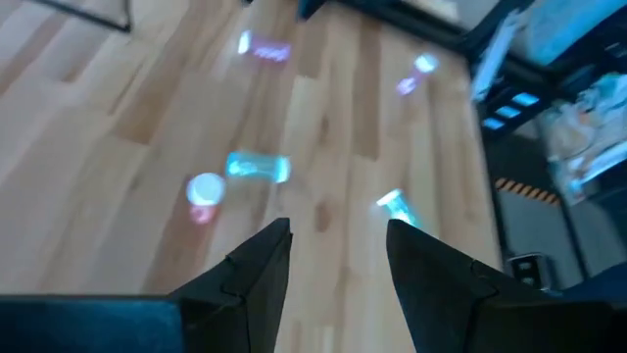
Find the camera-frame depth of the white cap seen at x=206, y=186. approximately 26.3 cm
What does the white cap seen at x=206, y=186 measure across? approximately 2.9 cm
